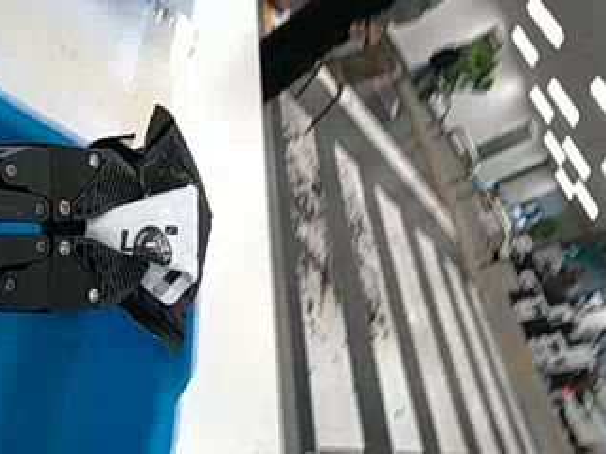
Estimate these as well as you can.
The surface at (67, 142) and the surface at (220, 167) sit about 0.25 metres from each other.
Measured from the camera, the surface at (459, 377) is 3.50 metres away.
Between the surface at (67, 142) and the surface at (281, 69), the one lying at greater depth is the surface at (281, 69).
